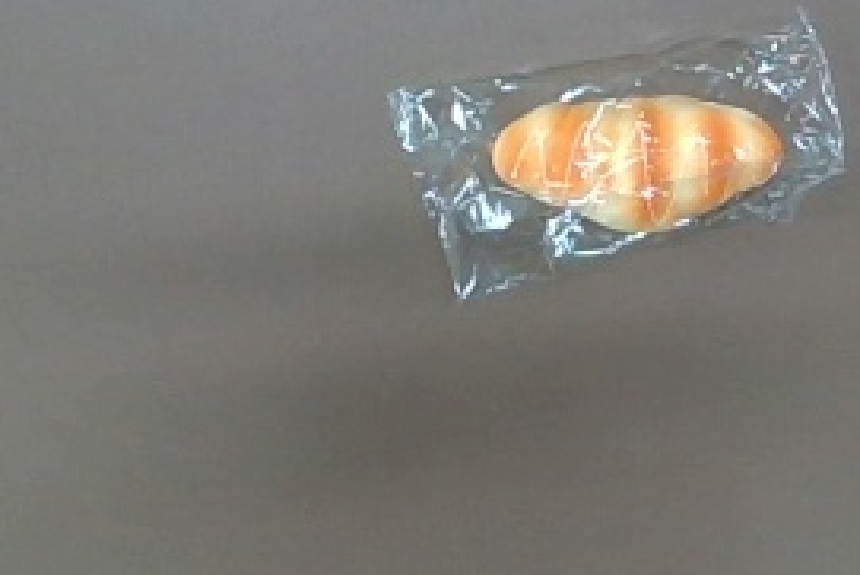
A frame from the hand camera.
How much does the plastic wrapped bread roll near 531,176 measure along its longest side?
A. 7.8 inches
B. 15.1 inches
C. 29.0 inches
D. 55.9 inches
A.
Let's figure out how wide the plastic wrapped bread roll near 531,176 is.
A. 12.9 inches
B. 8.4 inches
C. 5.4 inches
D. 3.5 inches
D.
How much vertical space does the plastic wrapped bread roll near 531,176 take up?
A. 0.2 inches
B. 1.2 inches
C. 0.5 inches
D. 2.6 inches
B.
